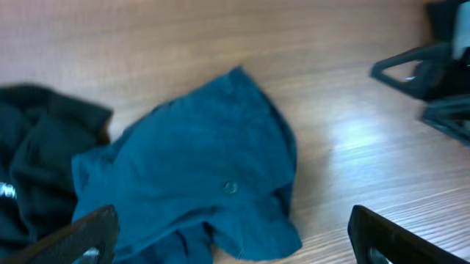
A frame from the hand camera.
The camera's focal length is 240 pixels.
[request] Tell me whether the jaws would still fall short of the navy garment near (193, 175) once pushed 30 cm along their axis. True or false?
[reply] False
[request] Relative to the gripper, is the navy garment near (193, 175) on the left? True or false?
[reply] True
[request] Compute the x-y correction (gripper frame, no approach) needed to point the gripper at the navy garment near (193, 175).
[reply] Left by 4.6 cm, down by 8.7 cm
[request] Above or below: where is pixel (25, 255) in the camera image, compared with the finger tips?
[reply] Below
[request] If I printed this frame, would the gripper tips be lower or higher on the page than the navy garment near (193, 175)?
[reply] Lower
